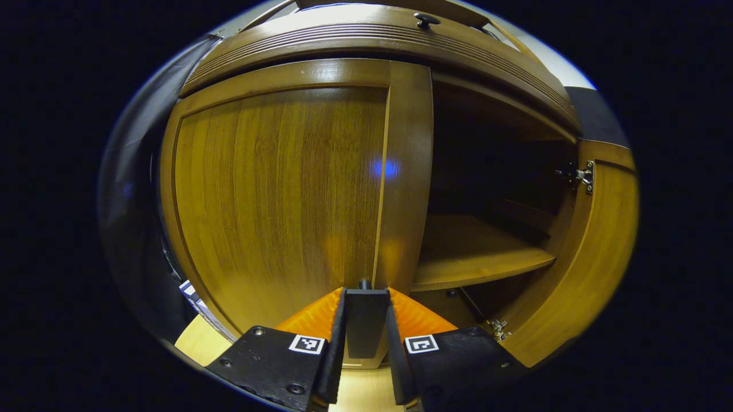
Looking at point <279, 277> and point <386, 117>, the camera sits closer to point <386, 117>.
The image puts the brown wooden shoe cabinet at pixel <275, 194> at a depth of 122 millimeters.
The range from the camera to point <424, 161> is 115 millimeters.
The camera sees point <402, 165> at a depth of 116 millimeters.
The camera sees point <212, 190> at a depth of 117 millimeters.
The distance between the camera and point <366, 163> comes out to 119 millimeters.
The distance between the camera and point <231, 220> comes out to 124 millimeters.
